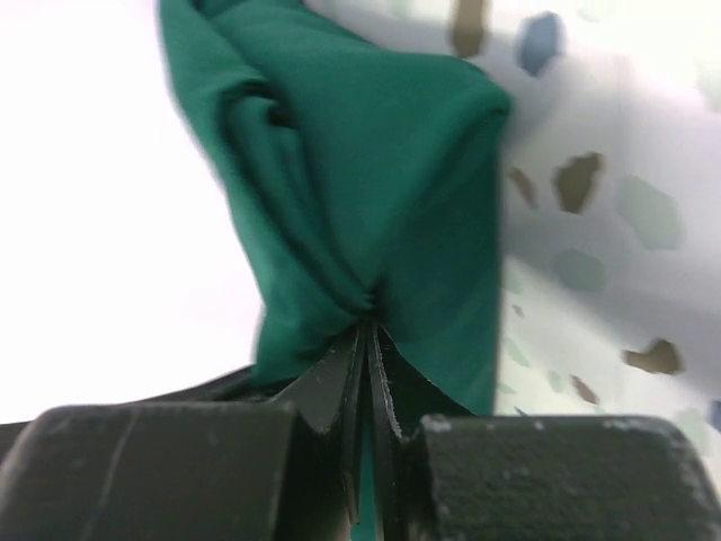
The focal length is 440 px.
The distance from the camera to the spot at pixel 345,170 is 10.9 centimetres.
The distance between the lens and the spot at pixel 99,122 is 55.5 centimetres.
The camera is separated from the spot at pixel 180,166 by 61.3 centimetres.
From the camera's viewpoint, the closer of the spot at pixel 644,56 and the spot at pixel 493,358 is the spot at pixel 644,56.
